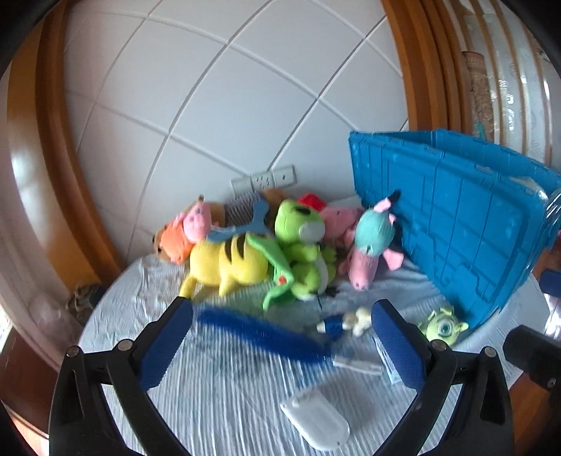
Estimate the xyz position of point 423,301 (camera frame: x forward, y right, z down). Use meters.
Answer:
(0.381, 0.315, 0.139)

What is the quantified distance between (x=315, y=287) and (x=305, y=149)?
61.5cm

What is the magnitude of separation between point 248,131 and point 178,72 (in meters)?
0.377

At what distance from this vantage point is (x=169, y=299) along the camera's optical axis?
21.73 inches

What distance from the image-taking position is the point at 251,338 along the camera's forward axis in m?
0.399

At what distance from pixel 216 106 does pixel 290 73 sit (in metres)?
0.307

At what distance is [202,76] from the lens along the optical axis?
58.9cm

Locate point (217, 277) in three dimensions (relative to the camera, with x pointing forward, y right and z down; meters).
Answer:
(0.519, -0.155, 0.099)

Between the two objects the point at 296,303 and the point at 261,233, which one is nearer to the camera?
the point at 296,303

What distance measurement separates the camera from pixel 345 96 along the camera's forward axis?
72.6 cm

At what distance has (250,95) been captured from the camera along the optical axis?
667 mm

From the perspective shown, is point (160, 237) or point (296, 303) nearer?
point (296, 303)

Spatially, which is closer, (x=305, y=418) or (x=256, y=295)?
(x=305, y=418)

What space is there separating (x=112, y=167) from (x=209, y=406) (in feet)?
2.951

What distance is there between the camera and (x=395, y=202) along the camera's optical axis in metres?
0.425

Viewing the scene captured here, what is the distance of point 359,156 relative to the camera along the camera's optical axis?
1.768ft

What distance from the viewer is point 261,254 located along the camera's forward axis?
20.15 inches
